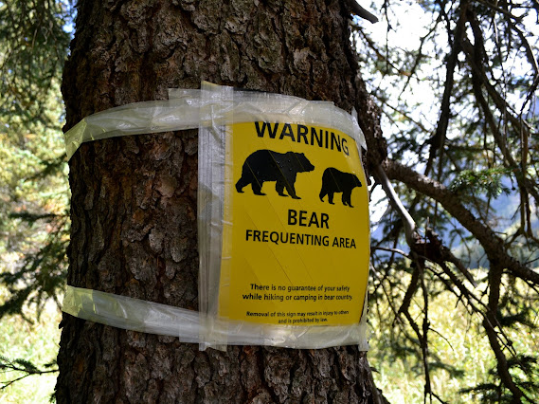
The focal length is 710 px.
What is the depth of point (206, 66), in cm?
98.7
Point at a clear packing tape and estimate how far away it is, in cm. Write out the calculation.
Pixel: (210, 213)
Endpoints: (205, 347), (207, 82)
Apparent size = sqrt((207 - 205)^2 + (347 - 82)^2) = 265 px
Real size ≈ 36.2 cm
Depth = focal length * real size / apparent size = 710 * 36.2 / 265 = 97.0 cm
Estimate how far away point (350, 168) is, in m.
1.06
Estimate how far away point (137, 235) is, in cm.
95.8
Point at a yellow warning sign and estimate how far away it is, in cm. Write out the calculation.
Pixel: (293, 227)
Endpoints: (289, 124), (298, 323)
Apparent size = sqrt((298 - 289)^2 + (323 - 124)^2) = 199 px
Real size ≈ 27.4 cm
Depth = focal length * real size / apparent size = 710 * 27.4 / 199 = 97.8 cm
